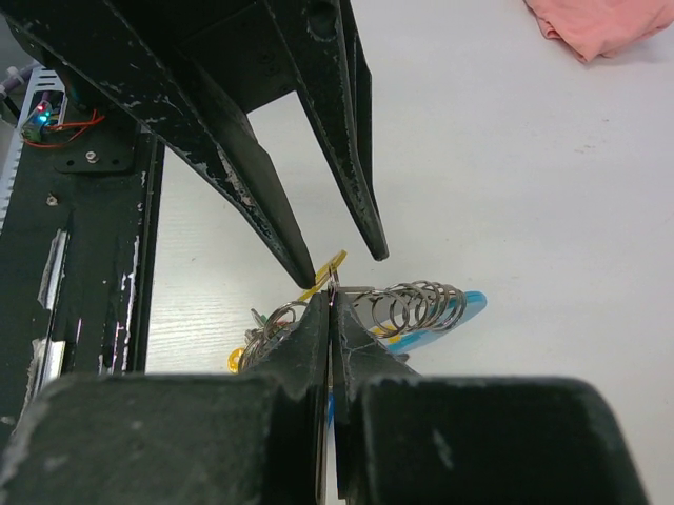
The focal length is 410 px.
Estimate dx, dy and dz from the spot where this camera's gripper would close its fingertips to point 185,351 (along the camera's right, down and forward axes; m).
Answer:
(-0.119, 0.062, 0.178)

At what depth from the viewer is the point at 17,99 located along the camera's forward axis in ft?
1.363

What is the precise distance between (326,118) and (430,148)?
33.9 cm

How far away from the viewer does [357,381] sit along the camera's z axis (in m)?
0.072

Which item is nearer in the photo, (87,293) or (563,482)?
(563,482)

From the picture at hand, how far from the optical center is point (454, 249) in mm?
386

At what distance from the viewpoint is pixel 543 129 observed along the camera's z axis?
1.504ft

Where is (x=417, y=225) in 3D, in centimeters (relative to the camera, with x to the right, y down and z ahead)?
(7.7, -2.7, 39.3)

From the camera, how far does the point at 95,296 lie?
337 millimetres

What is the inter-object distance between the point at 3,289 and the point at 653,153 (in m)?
0.656

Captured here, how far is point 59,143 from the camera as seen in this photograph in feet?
1.265

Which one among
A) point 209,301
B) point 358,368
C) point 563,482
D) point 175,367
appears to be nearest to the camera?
point 563,482

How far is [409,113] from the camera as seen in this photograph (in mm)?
451

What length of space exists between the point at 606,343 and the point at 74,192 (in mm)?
497

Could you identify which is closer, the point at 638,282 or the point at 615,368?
the point at 615,368

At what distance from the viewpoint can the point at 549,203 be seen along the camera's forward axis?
41.8 cm

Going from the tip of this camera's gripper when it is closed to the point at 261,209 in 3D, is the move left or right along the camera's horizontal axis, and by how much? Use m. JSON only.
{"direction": "left", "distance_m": 0.022}

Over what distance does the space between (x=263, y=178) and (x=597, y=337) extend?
353 millimetres

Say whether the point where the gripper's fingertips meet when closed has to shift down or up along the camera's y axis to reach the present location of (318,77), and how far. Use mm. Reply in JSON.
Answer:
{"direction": "up", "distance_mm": 64}

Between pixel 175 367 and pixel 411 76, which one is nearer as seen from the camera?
pixel 175 367

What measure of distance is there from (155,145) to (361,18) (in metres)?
0.299

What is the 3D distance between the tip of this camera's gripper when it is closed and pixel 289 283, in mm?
213

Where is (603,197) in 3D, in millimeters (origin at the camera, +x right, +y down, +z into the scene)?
(281, -60, 428)

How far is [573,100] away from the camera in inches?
18.97

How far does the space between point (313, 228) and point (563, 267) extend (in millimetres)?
241

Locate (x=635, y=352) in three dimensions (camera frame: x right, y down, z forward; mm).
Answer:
(264, 88, 359)

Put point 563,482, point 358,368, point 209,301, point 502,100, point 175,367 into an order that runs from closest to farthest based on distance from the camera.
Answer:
point 563,482 < point 358,368 < point 175,367 < point 209,301 < point 502,100
